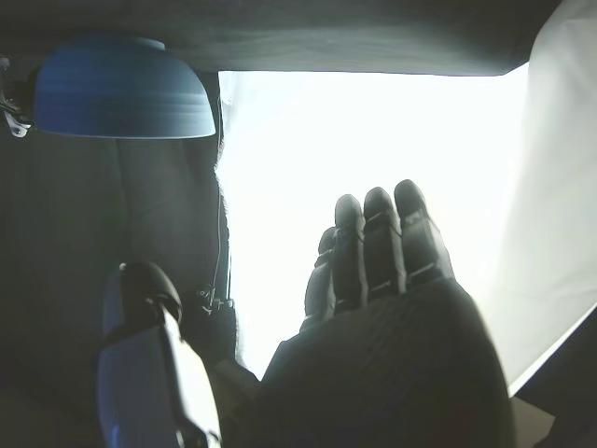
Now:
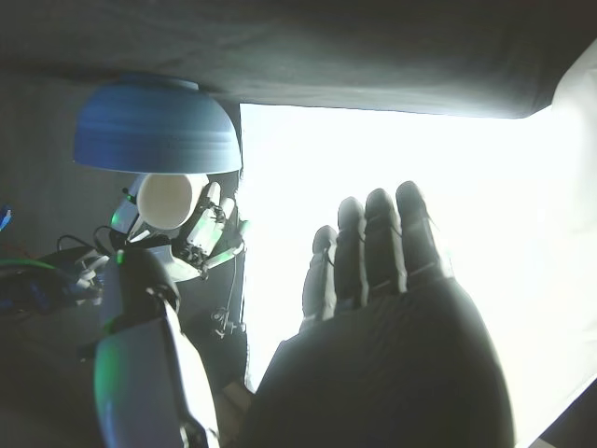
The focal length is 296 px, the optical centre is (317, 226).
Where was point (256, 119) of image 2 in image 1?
[231, 88]
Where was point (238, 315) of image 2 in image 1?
[225, 291]
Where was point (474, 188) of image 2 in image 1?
[454, 150]
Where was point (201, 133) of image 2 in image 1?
[172, 95]
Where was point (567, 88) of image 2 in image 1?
[544, 41]
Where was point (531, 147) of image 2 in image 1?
[509, 105]
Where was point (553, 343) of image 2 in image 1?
[529, 298]
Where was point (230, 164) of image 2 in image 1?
[206, 128]
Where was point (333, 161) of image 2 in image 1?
[313, 130]
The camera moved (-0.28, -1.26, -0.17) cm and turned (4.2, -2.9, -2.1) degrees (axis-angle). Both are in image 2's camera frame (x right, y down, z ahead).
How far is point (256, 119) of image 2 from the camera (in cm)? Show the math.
Match in image 1: (231, 88)
Lens distortion: small
Corrected for the turn = (231, 88) rotated by (-4.2, 2.9, 2.1) degrees = (254, 112)
Disparity in y = 112 − 119 = -7 px, too small to triangulate
Depth ≈ 50.9 cm
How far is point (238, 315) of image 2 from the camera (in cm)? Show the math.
Match in image 1: (225, 291)
Lens distortion: small
Corrected for the turn = (225, 291) rotated by (-4.2, 2.9, 2.1) degrees = (237, 310)
Disparity in y = 310 − 315 = -5 px, too small to triangulate
Depth ≈ 68.1 cm
